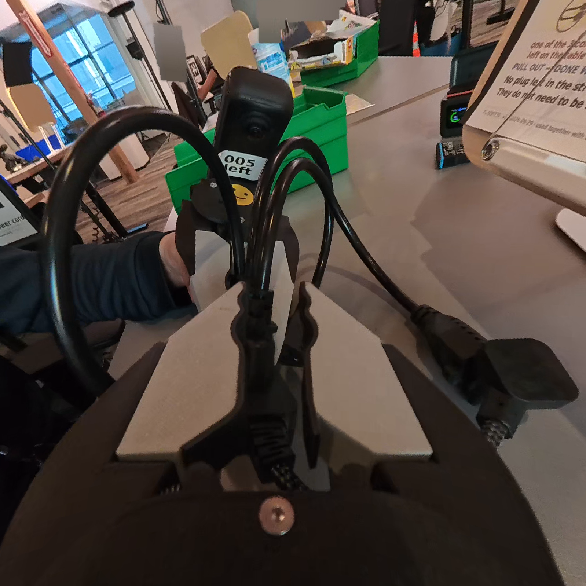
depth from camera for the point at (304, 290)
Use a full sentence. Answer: The point at (304, 290) is at a depth of 5.0 inches.
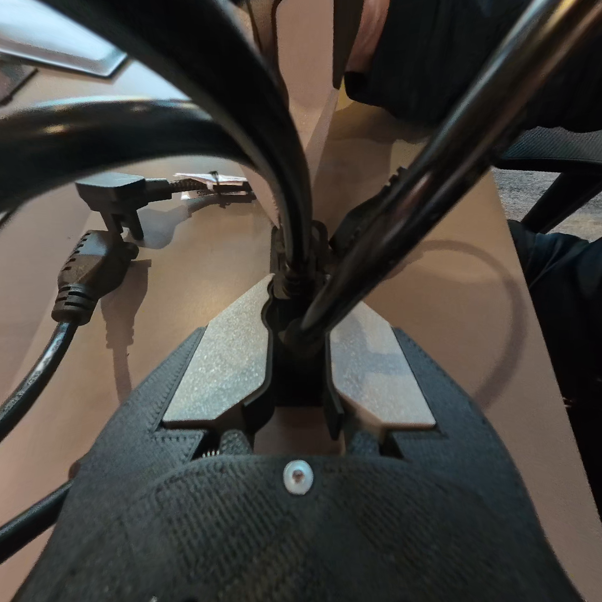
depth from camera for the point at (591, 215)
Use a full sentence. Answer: The point at (591, 215) is at a depth of 43.7 inches.
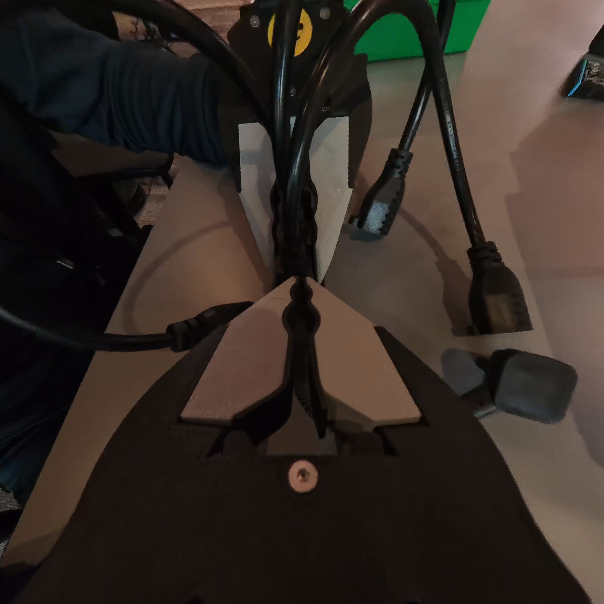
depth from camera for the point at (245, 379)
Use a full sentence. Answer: The point at (245, 379) is at a depth of 2.9 inches.
